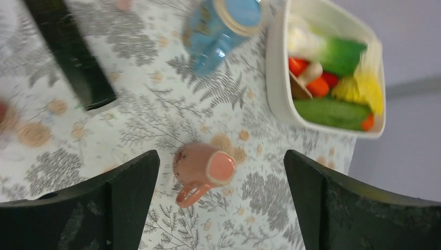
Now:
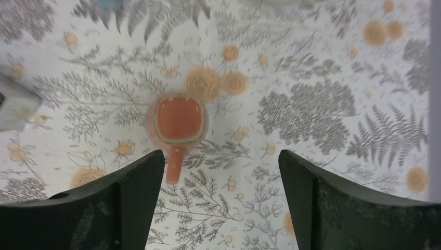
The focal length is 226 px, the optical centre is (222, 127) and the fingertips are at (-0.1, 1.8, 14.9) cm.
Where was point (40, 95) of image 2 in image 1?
[118, 100]
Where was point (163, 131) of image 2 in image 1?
[210, 171]
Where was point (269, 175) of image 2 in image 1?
[233, 229]
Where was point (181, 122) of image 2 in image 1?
[219, 168]
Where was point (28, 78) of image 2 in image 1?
[117, 85]
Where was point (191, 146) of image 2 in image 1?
[213, 187]
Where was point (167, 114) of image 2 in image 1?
[216, 159]
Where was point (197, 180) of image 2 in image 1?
[187, 212]
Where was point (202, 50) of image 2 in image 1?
[229, 125]
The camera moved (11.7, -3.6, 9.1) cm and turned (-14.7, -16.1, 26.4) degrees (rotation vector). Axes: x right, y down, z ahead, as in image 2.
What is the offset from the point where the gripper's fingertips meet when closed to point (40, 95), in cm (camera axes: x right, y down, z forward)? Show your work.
Same point in image 1: (118, 100)
Lens distortion: small
Without the rotation = (118, 100) rotated by (14.7, 16.1, -26.4) degrees = (170, 79)
Shift in x = 170 − 40 = 130 px
Pixels from centre = 170 − 222 = -52 px
Depth = (focal length × move right − pixels from centre × move ahead) ÷ shift = (226 × 11.7 − (-52) × 9.1) ÷ 130 = (2644.2 − (-473.2)) ÷ 130 = 3117.4 ÷ 130 = 24.0 cm
Right of the camera ≈ -19.7 cm
Down from the camera ≈ -3.5 cm
Offset = (right, down, depth) − fingertips = (-19.7, -3.5, 24.0) − (-0.1, 1.8, 14.9) = (-19.6, -5.3, 9.1) cm
Would the fingertips close on that exact spot? no
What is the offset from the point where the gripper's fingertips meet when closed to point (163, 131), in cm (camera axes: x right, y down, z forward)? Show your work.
Same point in image 1: (210, 171)
Lens distortion: small
Without the rotation = (210, 171) rotated by (14.7, 16.1, -26.4) degrees = (280, 101)
Shift in x = 280 − 163 = 117 px
Pixels from centre = 280 − 222 = 58 px
Depth = (focal length × move right − pixels from centre × move ahead) ÷ shift = (226 × 11.7 − 58 × 9.1) ÷ 117 = (2644.2 − 527.8) ÷ 117 = 2116.4 ÷ 117 = 18.1 cm
Right of the camera = (x − centre x) × depth ÷ focal length = (163 − 222) × 18.1 ÷ 226 = -4.7 cm
Down from the camera = (y − centre y) × depth ÷ focal length = (131 − 127) × 18.1 ÷ 226 = 0.3 cm
Offset = (right, down, depth) − fingertips = (-4.7, 0.3, 18.1) − (-0.1, 1.8, 14.9) = (-4.6, -1.5, 3.2) cm
Would the fingertips close on that exact spot? no
